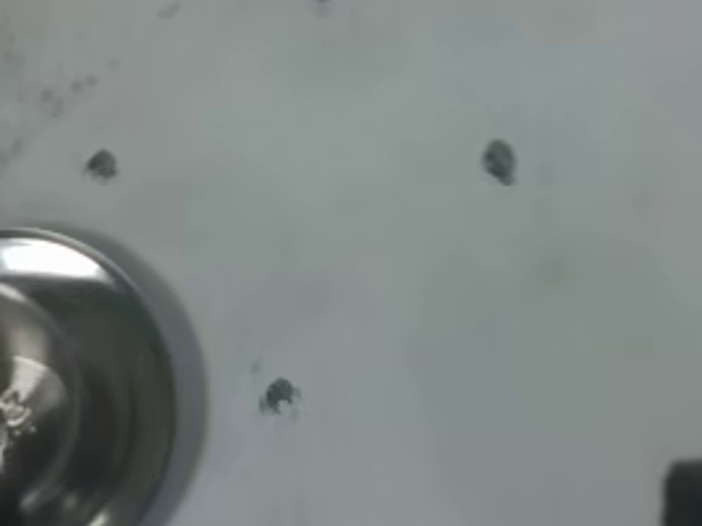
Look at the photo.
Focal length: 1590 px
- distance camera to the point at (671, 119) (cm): 40
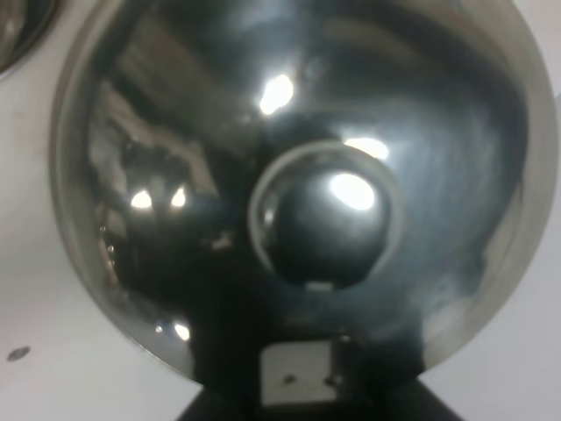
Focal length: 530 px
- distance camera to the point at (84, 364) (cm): 28
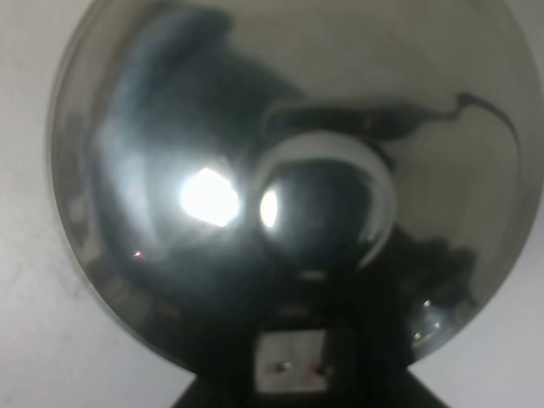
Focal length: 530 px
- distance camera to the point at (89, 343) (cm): 18
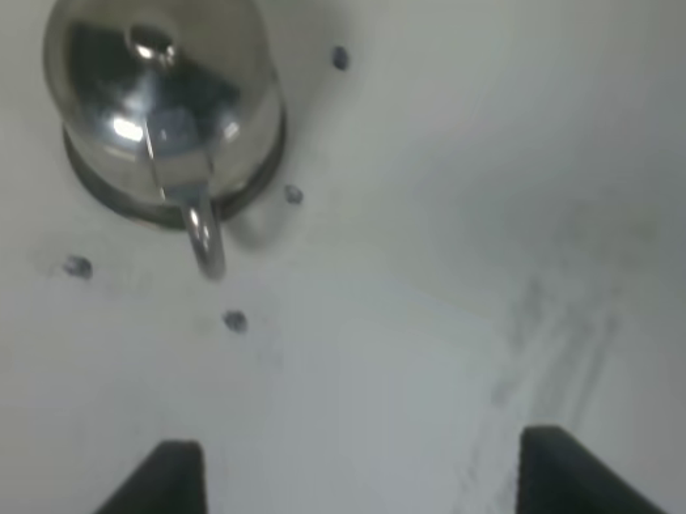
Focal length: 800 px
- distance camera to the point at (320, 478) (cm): 35
